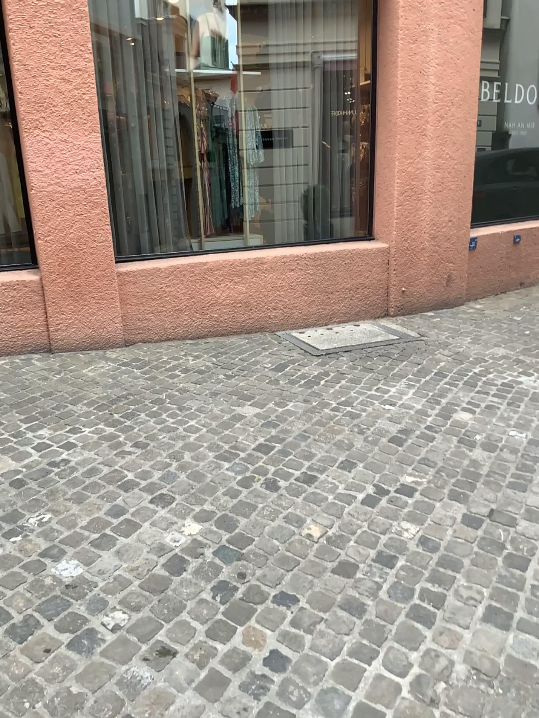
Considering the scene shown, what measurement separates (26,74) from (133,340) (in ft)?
6.29

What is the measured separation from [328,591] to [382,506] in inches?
22.7

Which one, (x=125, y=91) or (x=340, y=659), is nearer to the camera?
(x=340, y=659)

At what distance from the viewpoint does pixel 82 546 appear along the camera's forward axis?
225 cm

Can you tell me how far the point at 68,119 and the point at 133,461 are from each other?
2423 mm

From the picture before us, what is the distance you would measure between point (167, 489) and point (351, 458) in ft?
2.95

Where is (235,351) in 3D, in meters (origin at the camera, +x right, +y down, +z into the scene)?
(-0.25, -0.05, 4.35)

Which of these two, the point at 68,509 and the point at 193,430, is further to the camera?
the point at 193,430

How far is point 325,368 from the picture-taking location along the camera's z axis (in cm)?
403

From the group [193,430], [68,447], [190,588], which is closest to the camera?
[190,588]

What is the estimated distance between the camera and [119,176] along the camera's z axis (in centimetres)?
474

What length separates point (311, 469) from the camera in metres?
2.82

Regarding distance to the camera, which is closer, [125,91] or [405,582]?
[405,582]

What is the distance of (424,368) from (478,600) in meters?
2.16

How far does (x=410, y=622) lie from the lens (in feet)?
6.47

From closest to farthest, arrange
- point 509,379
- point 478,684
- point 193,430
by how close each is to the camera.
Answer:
point 478,684 < point 193,430 < point 509,379

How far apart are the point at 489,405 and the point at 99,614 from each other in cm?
250

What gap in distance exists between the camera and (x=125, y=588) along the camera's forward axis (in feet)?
6.75

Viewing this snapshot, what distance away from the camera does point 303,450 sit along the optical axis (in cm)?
299

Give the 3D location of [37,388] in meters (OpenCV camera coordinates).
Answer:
(-1.40, 0.18, 3.63)

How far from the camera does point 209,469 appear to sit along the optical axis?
2.78 m

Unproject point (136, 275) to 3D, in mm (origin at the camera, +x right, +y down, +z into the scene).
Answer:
(-997, -629, 4499)

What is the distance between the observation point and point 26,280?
419cm
